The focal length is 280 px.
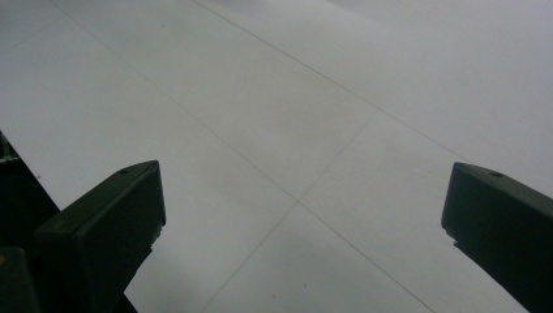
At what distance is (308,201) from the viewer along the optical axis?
0.18 m

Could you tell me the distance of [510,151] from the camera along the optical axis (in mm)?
186

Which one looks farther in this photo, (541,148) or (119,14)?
(119,14)

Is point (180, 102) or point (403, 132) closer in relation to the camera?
point (403, 132)

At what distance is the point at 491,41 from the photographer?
22.8 centimetres

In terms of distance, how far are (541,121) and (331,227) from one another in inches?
6.46

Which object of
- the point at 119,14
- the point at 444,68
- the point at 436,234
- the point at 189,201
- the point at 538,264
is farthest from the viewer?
the point at 119,14

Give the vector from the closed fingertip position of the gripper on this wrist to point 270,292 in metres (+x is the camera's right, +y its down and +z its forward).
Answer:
(-0.012, 0.069, 0.048)

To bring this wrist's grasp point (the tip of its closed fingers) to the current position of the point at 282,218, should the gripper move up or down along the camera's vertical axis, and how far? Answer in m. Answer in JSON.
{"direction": "down", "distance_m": 0.030}

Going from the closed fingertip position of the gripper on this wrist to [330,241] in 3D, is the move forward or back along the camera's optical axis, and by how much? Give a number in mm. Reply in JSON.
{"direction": "forward", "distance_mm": 58}

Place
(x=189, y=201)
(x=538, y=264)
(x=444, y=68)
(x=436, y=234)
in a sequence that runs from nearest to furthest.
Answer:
(x=538, y=264) < (x=436, y=234) < (x=189, y=201) < (x=444, y=68)

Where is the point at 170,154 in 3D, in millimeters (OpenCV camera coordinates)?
(-76, -2, 205)

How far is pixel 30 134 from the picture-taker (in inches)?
8.78

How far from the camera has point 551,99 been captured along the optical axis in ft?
0.66

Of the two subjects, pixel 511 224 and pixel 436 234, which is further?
pixel 436 234

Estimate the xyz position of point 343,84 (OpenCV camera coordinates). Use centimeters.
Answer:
(5.3, -5.7, 22.1)

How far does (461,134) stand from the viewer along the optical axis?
0.636 ft

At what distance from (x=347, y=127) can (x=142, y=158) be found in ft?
0.49

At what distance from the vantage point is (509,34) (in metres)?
0.23

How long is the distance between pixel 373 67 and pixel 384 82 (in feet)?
0.06

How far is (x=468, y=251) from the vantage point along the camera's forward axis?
8.3cm

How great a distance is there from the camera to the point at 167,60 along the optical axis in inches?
9.73

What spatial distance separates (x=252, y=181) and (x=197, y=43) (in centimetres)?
14.5

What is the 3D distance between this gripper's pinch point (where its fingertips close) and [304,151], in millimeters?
87

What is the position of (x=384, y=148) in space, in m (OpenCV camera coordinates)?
(0.075, -0.006, 0.194)

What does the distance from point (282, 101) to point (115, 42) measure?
17.4cm

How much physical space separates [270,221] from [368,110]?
4.25 inches
